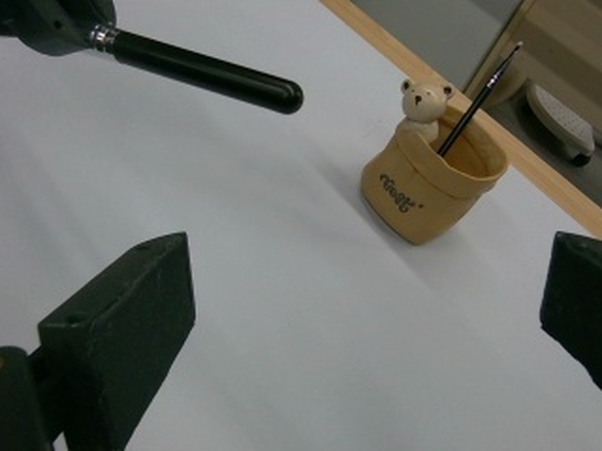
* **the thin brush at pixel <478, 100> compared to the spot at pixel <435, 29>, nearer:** The thin brush at pixel <478, 100>.
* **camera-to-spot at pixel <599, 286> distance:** 76 mm.
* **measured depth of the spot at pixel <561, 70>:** 1231 mm.
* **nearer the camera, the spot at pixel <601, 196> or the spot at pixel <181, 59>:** The spot at pixel <181, 59>.
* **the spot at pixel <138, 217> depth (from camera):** 260 mm.
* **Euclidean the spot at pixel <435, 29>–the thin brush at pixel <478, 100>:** 1339 mm.
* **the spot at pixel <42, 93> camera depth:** 302 mm.
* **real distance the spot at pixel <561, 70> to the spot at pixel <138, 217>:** 1428 mm.
